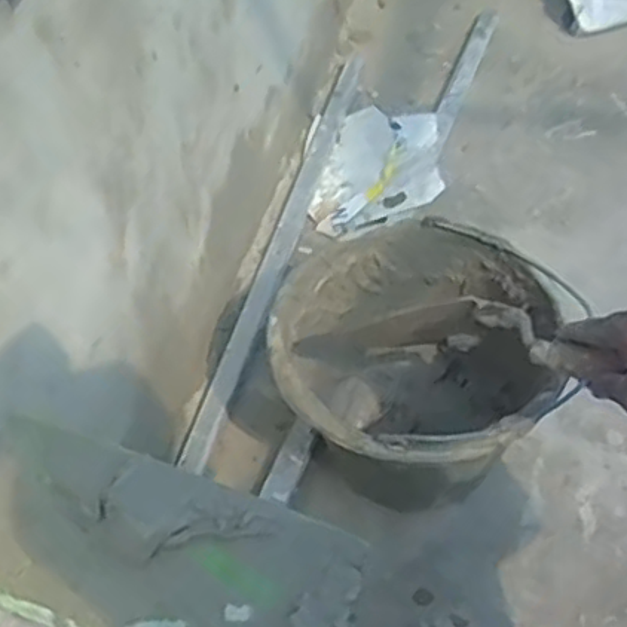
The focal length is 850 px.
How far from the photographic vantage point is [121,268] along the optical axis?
2.624 feet

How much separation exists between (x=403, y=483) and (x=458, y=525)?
0.071 m

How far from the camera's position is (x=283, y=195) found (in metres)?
1.252

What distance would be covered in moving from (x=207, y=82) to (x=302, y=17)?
0.370 metres

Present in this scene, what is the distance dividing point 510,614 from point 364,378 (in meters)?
0.300

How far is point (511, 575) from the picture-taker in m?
0.868

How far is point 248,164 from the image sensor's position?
1.132m

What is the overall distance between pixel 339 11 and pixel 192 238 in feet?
2.318

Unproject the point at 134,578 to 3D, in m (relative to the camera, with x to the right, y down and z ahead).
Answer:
(-0.084, 0.124, 0.398)

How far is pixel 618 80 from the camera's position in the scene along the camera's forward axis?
4.372 feet

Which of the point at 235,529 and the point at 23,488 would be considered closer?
the point at 235,529

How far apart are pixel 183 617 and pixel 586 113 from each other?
43.81 inches

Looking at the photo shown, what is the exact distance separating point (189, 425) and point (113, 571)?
595 millimetres

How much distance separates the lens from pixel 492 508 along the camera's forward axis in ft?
3.002

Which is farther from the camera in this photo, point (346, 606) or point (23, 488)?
point (23, 488)

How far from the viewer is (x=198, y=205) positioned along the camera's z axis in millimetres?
967

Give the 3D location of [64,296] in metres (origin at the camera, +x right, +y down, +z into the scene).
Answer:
(-0.210, -0.014, 0.712)

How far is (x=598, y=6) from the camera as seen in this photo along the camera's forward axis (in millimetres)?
1397

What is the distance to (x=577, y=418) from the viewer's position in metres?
0.979

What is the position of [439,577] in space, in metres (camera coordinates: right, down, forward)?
(0.127, 0.268, 0.872)

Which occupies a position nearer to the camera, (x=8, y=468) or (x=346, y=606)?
(x=346, y=606)
